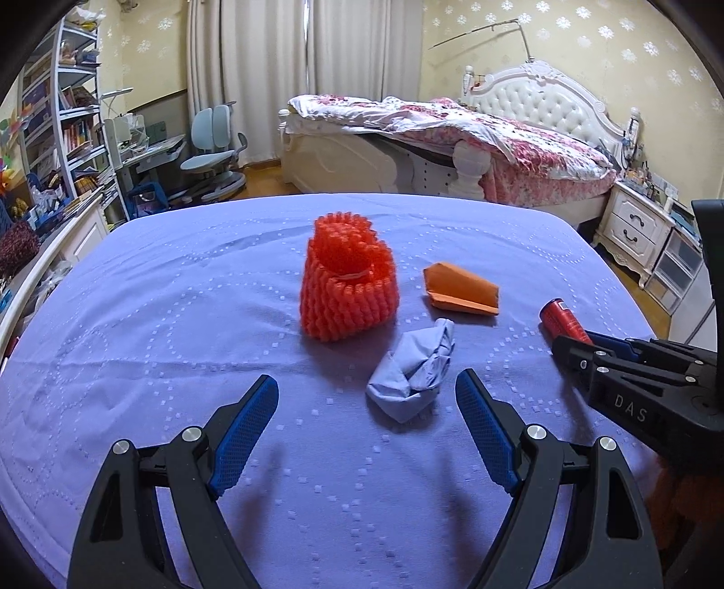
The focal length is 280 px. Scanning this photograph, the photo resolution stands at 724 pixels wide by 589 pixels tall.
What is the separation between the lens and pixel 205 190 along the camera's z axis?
6.176 feet

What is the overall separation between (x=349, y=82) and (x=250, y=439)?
3116 mm

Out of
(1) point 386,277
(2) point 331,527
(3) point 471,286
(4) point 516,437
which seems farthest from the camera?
(3) point 471,286

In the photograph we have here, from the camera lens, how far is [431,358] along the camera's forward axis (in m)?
0.138

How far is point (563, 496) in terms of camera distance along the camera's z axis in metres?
0.091

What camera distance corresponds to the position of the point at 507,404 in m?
0.085

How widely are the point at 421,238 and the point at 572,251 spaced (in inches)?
7.58

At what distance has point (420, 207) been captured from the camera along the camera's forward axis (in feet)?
1.051

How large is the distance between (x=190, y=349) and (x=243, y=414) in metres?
0.110

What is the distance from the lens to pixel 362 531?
3.66 inches

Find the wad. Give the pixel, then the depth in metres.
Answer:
[414,373], 0.136 metres

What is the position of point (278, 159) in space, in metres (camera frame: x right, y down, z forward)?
(-0.859, -1.457, 2.414)

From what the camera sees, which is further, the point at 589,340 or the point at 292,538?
the point at 589,340

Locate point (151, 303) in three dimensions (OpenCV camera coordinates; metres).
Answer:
(-0.190, -0.001, 0.195)

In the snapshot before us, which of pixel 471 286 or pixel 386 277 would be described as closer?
pixel 386 277

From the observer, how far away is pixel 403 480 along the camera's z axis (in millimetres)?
112

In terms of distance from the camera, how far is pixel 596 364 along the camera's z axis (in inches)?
4.01

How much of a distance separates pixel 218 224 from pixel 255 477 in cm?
29.2
